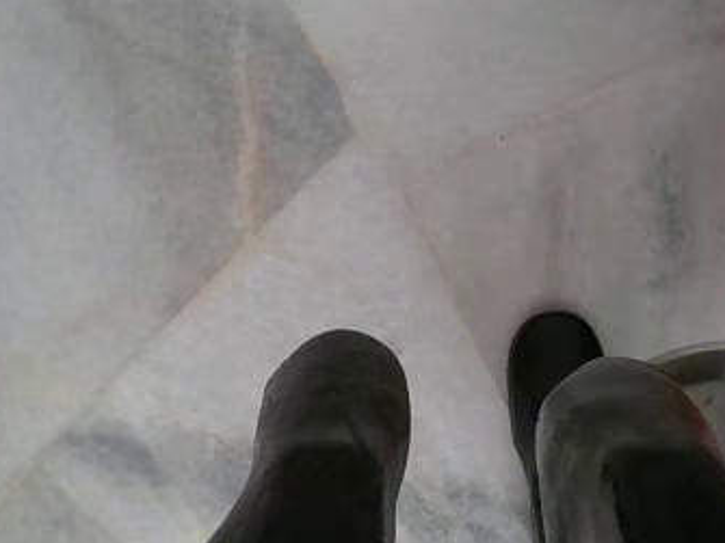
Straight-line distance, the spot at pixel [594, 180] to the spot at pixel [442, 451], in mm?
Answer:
Approximately 219 mm
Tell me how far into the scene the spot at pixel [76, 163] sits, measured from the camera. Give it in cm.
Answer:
Approximately 67.8 cm
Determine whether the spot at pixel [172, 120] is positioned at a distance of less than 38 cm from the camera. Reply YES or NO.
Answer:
NO
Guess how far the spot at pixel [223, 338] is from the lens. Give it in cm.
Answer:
Approximately 65.8 cm
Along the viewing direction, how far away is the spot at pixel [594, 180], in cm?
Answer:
Approximately 61.9 cm
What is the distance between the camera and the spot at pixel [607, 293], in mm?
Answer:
Approximately 617 mm
